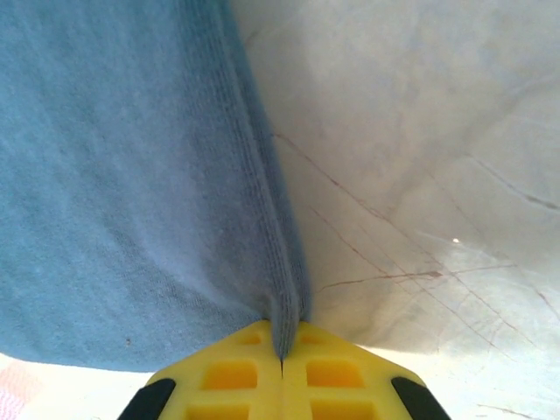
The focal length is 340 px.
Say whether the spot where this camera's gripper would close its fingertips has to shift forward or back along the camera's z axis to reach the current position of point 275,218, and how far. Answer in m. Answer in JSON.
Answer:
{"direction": "back", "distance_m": 0.022}

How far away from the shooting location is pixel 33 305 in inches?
4.41

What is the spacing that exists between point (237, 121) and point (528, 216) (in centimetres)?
5.3

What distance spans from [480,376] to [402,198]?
0.171ft

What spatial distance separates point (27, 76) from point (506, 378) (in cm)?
12.7

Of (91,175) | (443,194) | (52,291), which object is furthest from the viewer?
(52,291)

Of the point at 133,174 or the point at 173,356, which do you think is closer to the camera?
the point at 133,174

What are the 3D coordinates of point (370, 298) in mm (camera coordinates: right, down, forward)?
(22, 20, 80)

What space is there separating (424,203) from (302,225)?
0.080 feet

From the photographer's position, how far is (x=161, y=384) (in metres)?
0.062

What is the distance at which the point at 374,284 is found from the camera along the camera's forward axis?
0.254 ft

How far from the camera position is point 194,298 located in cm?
9.1

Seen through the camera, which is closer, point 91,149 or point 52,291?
point 91,149

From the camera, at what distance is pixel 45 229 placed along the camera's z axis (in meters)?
0.095

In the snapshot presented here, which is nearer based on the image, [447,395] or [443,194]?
[443,194]

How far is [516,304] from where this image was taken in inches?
2.66

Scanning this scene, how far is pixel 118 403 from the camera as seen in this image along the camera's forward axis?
7.28 inches

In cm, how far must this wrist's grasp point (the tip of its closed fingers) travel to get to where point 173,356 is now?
3.8

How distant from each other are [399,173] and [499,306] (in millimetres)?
36

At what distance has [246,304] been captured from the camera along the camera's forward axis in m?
0.085

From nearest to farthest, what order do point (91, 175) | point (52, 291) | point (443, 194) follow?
point (443, 194) → point (91, 175) → point (52, 291)

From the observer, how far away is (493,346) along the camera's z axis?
2.96 inches

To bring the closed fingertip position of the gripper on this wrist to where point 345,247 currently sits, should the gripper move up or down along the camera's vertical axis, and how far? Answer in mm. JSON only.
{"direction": "up", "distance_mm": 27}

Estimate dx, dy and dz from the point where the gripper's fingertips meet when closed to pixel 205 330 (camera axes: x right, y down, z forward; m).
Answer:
(-0.021, -0.002, 0.003)

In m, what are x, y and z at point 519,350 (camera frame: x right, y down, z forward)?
(0.052, 0.030, 0.073)

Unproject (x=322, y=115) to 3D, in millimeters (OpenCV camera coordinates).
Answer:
(8, -17, 60)
